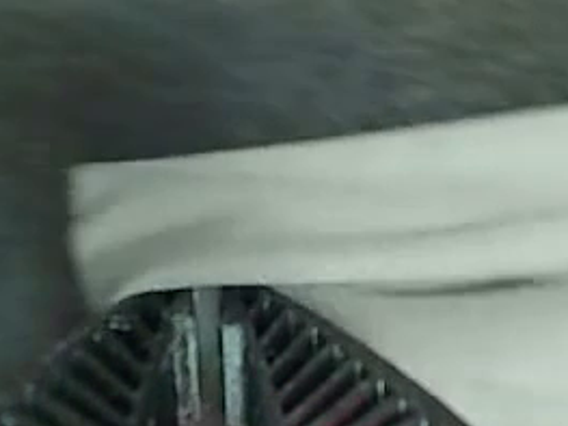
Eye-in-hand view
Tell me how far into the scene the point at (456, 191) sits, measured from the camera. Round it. Depth: 14 centimetres.
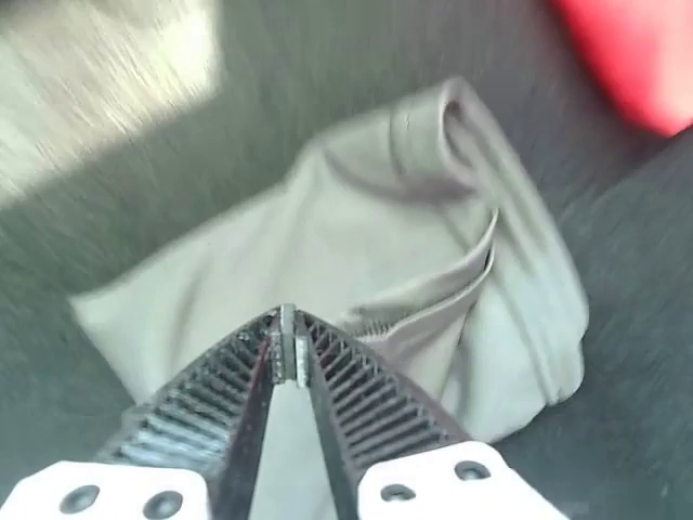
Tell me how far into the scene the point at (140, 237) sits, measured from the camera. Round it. Depth: 19 centimetres.
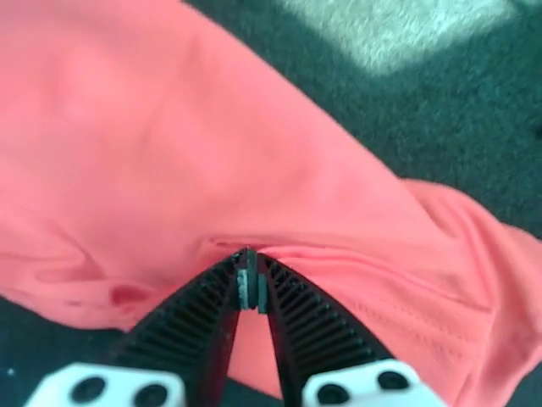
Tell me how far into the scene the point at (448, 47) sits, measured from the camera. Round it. Depth: 14 centimetres.
